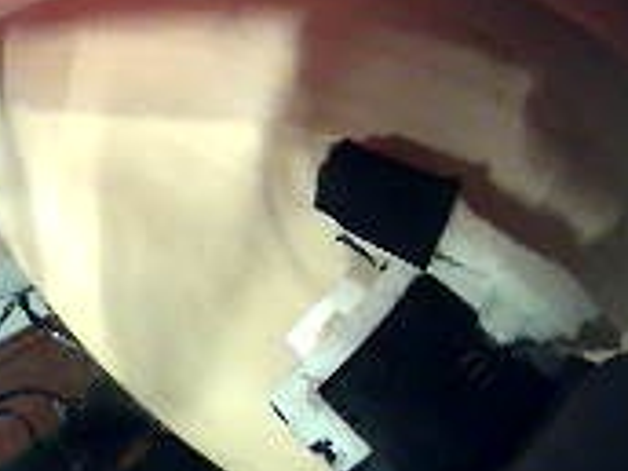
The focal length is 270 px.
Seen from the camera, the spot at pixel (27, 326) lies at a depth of 37 inches.
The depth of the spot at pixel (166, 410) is 6 inches.
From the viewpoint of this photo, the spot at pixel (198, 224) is 3 inches away.
